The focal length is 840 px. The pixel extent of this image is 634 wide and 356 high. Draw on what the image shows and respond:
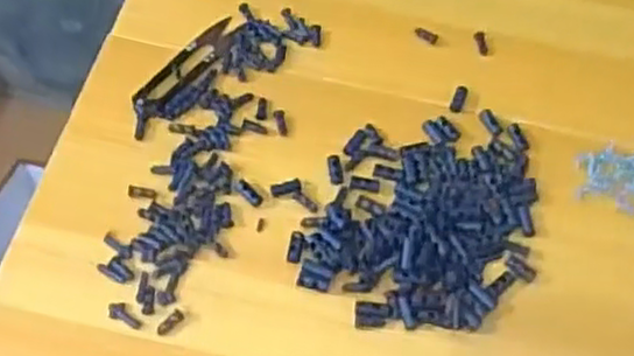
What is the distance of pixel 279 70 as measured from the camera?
55.3cm

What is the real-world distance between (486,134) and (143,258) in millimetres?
226

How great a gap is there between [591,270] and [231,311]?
20.6 centimetres

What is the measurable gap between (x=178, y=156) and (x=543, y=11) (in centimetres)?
28.0

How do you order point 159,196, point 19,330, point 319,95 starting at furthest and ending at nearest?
point 319,95 → point 159,196 → point 19,330

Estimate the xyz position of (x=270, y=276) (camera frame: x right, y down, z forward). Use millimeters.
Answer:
(-26, 55, 472)

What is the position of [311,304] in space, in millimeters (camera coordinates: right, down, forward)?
(-3, 70, 465)

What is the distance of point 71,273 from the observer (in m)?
0.462

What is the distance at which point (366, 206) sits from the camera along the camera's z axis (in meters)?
0.498

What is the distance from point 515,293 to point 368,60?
18.5cm

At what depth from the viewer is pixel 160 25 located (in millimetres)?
562

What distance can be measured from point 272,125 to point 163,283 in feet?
0.410

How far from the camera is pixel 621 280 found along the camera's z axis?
0.484 meters

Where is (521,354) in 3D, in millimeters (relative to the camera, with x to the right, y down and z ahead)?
(110, 95, 457)

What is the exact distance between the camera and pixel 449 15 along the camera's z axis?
0.588 m

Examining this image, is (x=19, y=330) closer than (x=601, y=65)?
Yes

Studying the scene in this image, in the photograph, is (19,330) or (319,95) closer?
(19,330)

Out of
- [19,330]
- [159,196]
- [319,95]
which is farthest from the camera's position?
[319,95]

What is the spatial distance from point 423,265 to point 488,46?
0.182 m

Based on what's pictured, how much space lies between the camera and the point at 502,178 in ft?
1.695

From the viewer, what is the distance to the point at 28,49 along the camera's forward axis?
106.5 centimetres

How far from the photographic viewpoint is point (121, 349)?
0.445 meters

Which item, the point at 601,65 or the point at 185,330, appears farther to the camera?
the point at 601,65
